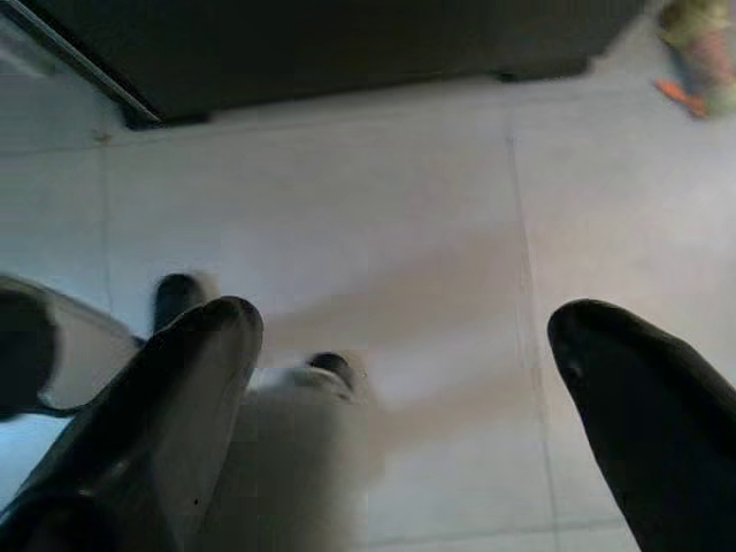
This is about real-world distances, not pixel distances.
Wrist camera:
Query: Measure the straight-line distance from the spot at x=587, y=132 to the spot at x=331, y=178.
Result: 34.1 centimetres
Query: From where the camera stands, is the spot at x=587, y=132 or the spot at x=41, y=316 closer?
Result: the spot at x=41, y=316
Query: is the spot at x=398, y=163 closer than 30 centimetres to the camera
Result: no
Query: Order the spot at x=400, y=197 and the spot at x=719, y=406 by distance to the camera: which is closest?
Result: the spot at x=719, y=406
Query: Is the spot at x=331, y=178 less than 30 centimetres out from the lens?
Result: no
